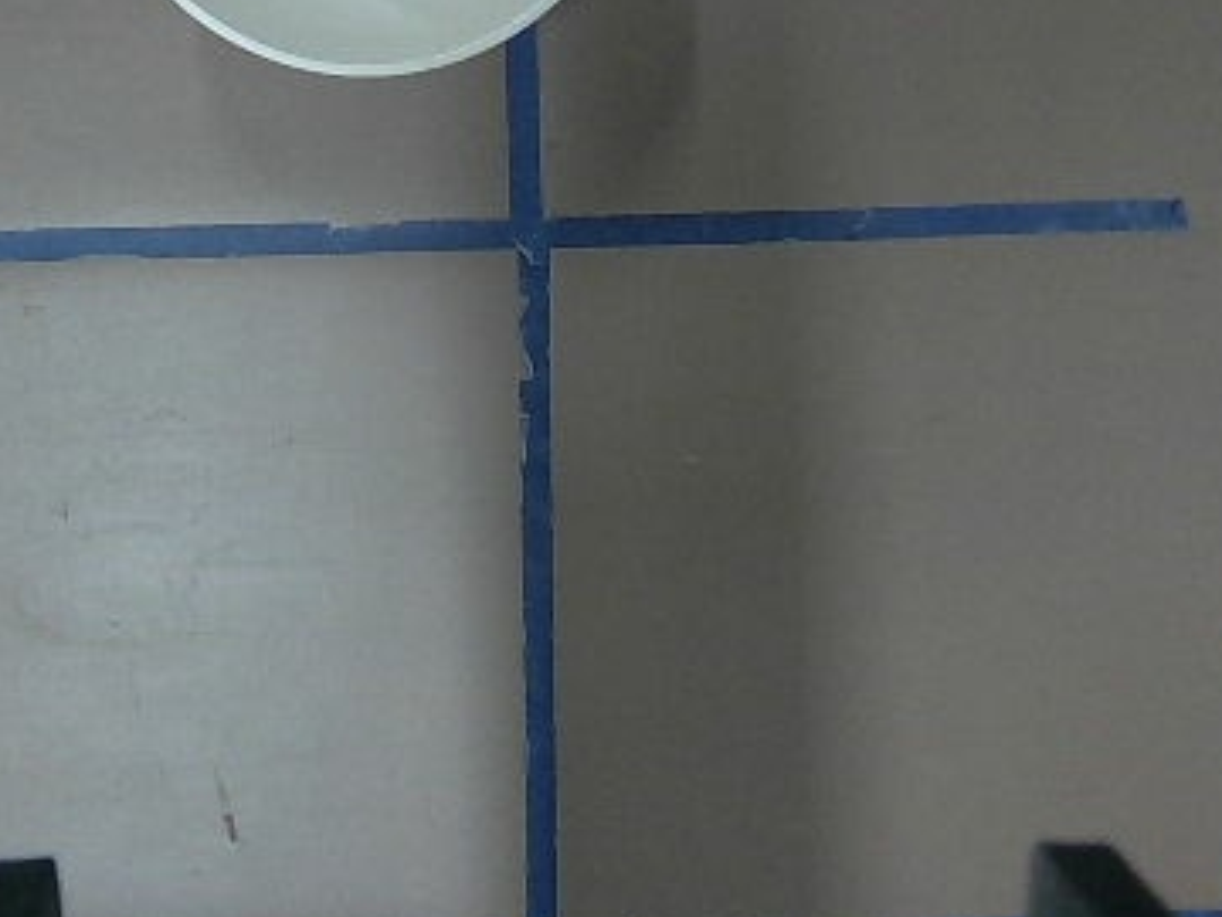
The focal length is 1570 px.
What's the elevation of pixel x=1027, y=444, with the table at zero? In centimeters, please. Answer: Relative to the table, the height of pixel x=1027, y=444 is 0.0 cm.
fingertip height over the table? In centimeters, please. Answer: The fingertips are 34.4 cm off the table.
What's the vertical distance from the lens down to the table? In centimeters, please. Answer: The lens's height over the table is 49.5 cm.
